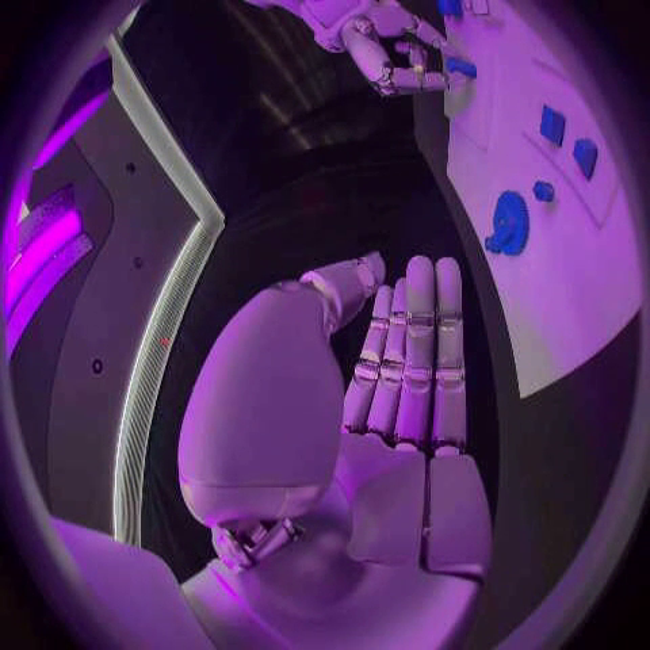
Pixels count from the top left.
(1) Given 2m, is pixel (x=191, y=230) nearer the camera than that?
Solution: yes
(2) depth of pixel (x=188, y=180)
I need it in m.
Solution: 1.167
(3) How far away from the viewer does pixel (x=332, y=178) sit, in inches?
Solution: 45.8
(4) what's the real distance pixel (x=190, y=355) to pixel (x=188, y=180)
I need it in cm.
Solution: 127.9
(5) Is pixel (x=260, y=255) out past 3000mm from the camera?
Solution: no
